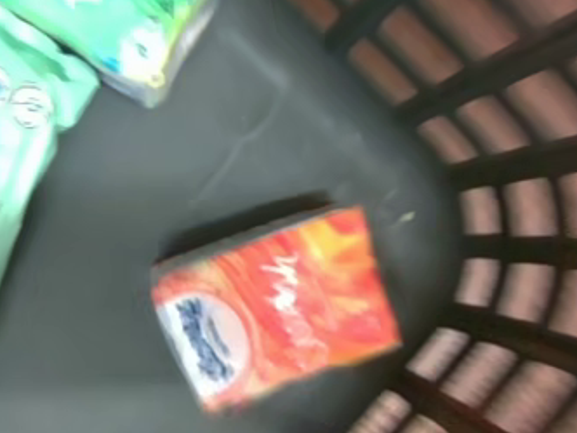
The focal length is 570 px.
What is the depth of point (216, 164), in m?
0.208
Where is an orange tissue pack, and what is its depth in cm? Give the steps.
Position in the image: (273, 310)
Opposite edges: (170, 343), (379, 277)
Size in the image = √((379 - 170)² + (343 - 277)²) = 219 px
Real size ≈ 7.2 cm
Distance = focal length × real size / size in the image = 570 × 7.2 / 219 = 18.7 cm
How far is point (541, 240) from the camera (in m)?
0.169
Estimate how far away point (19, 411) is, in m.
0.211
